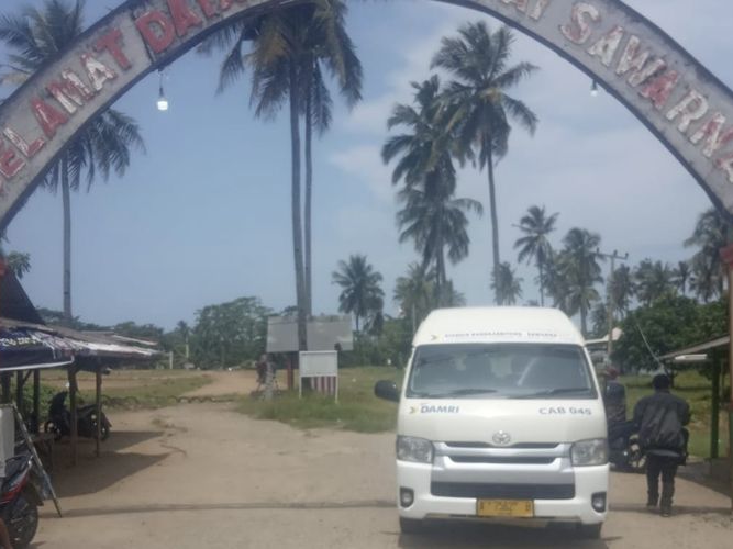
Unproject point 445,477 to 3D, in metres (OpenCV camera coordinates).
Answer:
(0.69, 1.77, 9.23)

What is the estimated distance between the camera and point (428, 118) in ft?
162

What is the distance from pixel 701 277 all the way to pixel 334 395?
1934 inches

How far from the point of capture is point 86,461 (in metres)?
19.1

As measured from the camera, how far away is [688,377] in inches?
2471

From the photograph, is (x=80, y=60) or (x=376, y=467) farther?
(x=376, y=467)

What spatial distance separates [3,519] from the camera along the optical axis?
30.8ft

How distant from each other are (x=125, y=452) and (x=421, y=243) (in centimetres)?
3550

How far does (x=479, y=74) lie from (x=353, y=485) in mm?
32398

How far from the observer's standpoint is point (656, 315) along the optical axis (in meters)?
60.2

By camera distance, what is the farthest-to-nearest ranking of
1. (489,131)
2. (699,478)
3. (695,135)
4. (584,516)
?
(489,131) > (699,478) > (695,135) > (584,516)

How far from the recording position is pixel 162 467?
17.7 m

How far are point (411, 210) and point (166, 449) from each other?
3438cm

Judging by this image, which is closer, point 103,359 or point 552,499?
point 552,499

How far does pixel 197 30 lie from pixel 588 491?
24.6ft

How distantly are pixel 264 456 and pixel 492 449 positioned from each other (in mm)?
10671

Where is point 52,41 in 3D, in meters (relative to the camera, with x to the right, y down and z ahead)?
(-11.94, -8.87, 40.14)

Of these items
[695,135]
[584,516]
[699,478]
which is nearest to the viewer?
[584,516]

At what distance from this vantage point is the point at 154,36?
511 inches

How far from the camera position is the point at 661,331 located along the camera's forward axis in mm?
58881

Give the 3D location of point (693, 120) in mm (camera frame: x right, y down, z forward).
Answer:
(3850, -1815, 12408)

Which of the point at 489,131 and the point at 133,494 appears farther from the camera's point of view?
the point at 489,131

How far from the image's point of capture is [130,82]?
13.0 m
